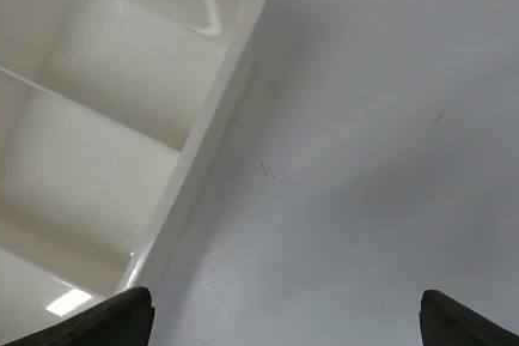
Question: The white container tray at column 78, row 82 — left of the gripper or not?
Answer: yes

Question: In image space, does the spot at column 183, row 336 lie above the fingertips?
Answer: No.

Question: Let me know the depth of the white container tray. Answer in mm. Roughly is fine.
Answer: I'd say 300 mm.

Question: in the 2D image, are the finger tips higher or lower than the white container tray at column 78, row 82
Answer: The finger tips are lower in the 2D image.

